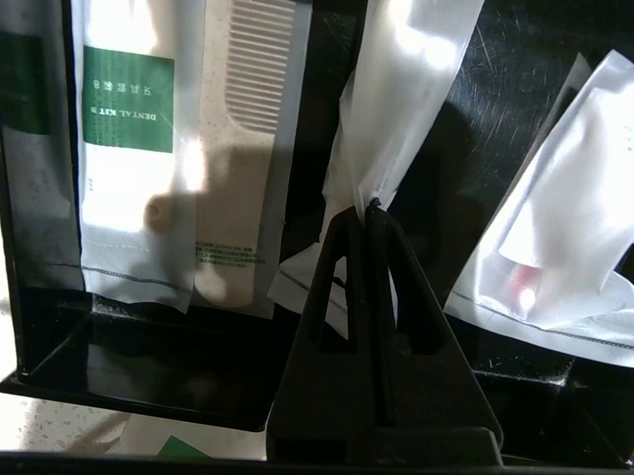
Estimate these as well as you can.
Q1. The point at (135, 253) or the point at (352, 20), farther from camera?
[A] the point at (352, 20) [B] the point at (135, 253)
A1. B

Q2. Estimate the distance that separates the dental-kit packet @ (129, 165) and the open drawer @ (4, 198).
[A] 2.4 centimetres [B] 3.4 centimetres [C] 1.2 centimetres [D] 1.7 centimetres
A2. B

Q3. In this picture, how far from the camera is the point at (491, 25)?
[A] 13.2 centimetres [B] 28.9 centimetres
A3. A

